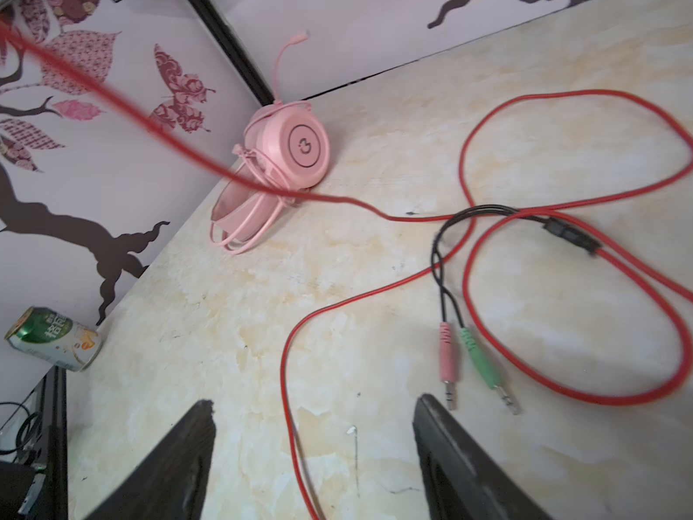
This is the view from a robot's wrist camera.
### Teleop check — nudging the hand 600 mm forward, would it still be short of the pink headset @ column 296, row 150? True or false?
false

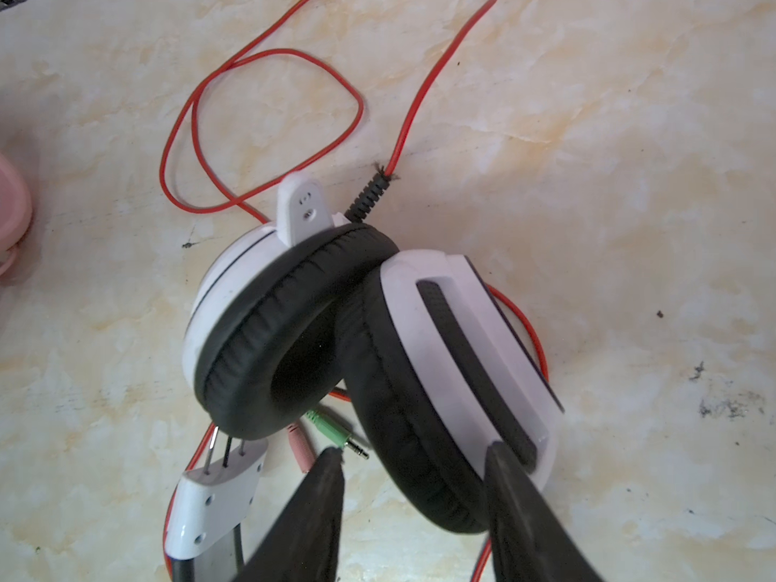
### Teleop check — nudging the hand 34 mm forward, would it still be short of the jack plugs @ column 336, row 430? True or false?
true

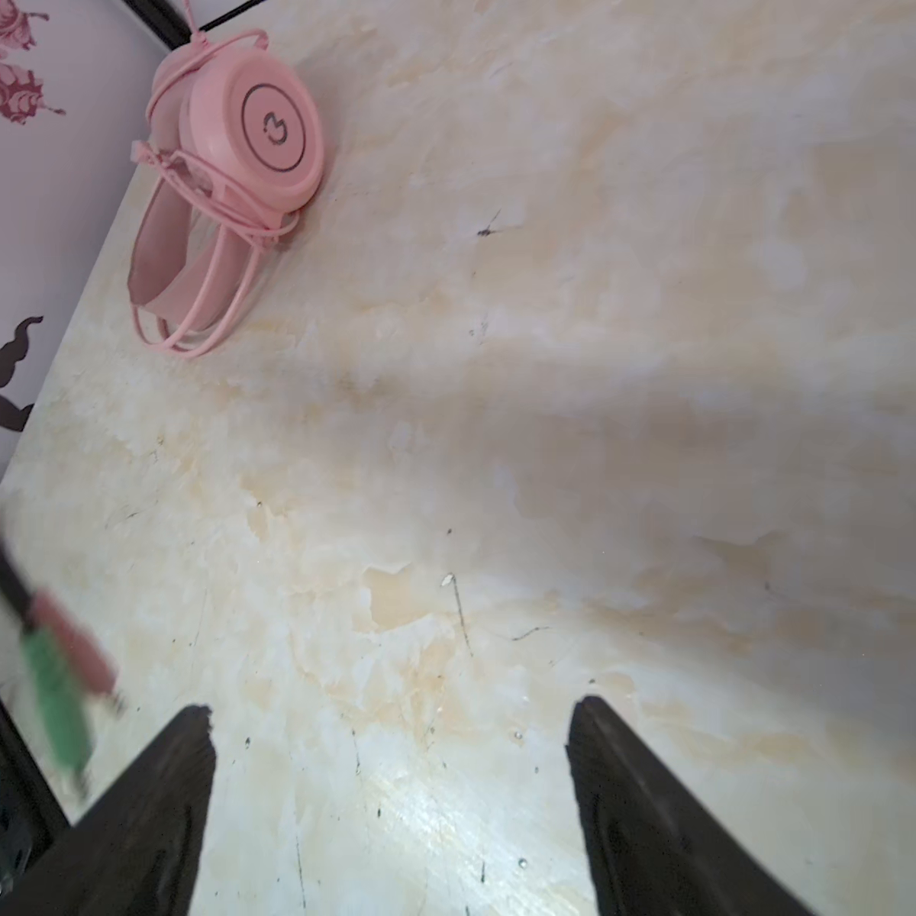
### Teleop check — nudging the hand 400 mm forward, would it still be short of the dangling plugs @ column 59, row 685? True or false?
false

